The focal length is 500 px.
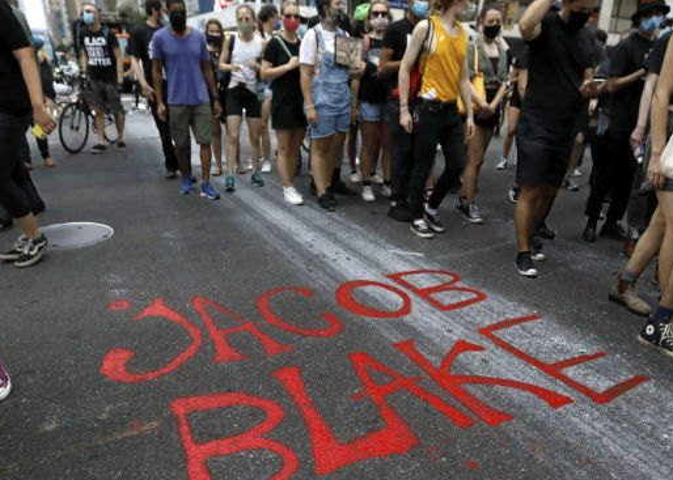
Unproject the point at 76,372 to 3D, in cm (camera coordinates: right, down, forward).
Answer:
(-130, 66, 256)

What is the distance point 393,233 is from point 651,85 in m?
2.34

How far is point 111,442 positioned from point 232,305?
4.20ft

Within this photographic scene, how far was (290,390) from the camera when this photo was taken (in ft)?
7.81

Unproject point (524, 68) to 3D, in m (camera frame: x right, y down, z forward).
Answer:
(1.83, -1.67, 4.84)

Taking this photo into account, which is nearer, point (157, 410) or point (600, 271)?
point (157, 410)

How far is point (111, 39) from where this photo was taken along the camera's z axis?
26.6ft

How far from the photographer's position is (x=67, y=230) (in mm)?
4763

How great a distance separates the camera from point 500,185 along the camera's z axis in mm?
6728

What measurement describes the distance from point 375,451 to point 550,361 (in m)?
1.20

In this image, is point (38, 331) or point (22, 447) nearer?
point (22, 447)

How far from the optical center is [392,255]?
416 cm

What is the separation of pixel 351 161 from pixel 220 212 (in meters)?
2.37

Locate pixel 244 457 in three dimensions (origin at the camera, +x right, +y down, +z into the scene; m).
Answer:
(-0.36, 0.85, 1.96)

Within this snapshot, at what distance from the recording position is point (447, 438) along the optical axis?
2.05 metres

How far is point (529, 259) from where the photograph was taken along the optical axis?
382cm

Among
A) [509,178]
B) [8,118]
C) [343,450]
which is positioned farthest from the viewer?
[509,178]

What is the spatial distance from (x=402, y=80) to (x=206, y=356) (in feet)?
9.49

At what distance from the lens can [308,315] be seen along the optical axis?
311 cm

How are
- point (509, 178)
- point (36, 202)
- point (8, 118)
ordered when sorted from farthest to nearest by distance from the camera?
point (509, 178) > point (36, 202) > point (8, 118)

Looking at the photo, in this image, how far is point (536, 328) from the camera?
2.99 meters

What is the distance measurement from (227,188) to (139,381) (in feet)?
12.9

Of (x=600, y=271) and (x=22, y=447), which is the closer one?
(x=22, y=447)
